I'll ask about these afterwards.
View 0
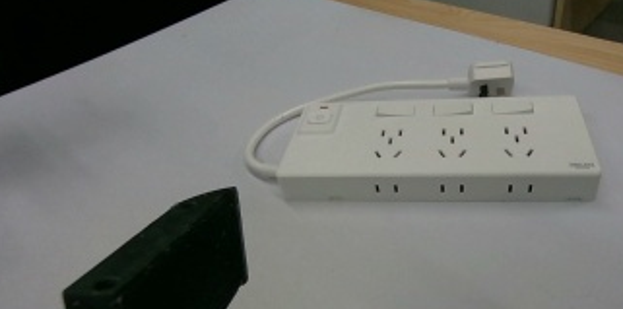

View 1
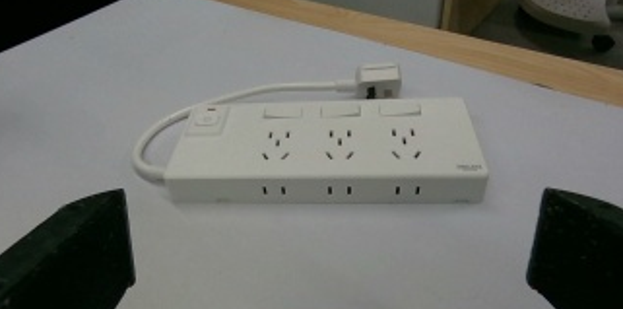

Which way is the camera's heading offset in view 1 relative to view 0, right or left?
Right.
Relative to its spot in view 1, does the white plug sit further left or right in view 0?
Right.
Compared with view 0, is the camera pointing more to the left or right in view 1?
Right.
